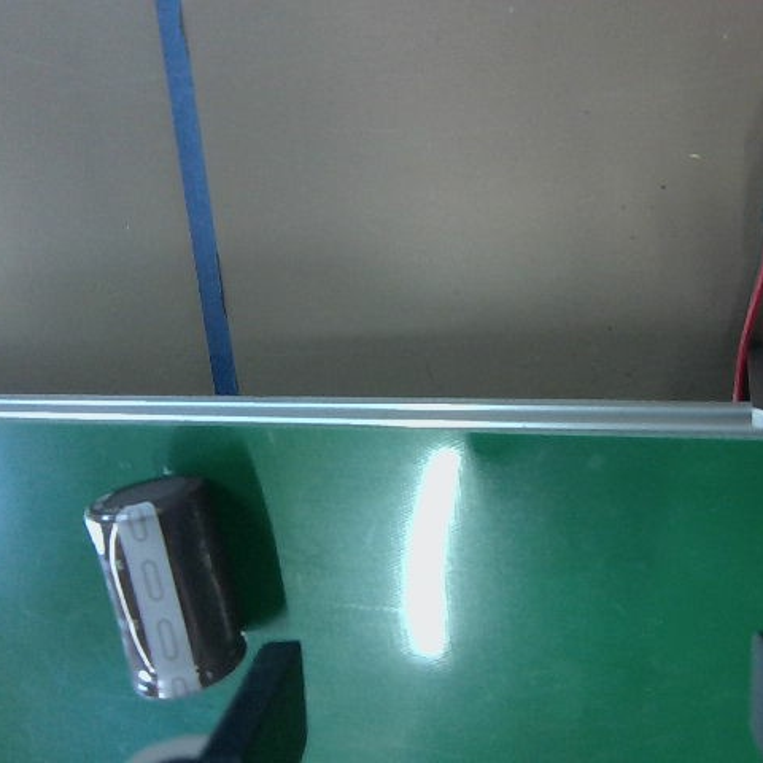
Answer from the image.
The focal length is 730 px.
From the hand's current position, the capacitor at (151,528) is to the left.
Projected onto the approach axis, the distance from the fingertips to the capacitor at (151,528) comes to 2.8 centimeters.
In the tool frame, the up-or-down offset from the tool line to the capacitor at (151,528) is 1.9 centimeters up.
